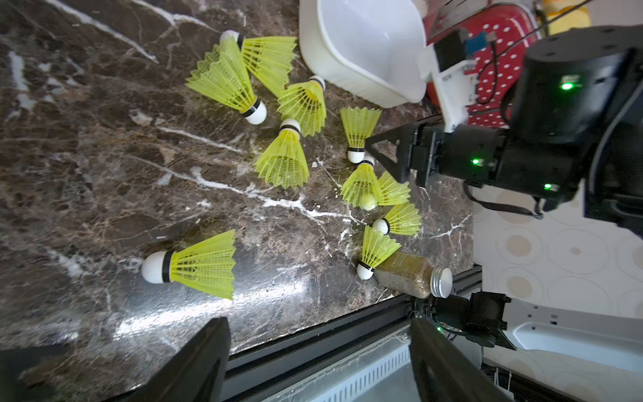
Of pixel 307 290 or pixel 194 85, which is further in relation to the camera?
pixel 307 290

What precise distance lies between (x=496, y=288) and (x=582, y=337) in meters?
0.413

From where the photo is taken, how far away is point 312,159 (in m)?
0.329

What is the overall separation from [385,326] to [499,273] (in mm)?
506

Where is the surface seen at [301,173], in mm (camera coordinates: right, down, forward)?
(-20, -30, 269)

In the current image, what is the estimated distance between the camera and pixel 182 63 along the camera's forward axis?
0.231 meters

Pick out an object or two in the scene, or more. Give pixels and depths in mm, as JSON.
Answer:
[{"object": "single shuttlecock", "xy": [201, 264], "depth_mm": 201}]

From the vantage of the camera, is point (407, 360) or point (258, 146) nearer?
point (258, 146)

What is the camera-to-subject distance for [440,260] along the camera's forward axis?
0.559 m

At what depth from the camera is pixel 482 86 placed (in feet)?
1.511

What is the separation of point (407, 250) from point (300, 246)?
0.876ft

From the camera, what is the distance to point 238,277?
26.1cm

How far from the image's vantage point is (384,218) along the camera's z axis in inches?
15.65

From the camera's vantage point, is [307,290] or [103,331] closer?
[103,331]

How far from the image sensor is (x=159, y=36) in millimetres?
220

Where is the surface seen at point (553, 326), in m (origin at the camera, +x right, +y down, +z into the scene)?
(0.370, 0.184, 0.352)

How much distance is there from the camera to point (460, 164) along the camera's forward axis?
24.4cm

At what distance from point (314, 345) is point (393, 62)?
492 millimetres
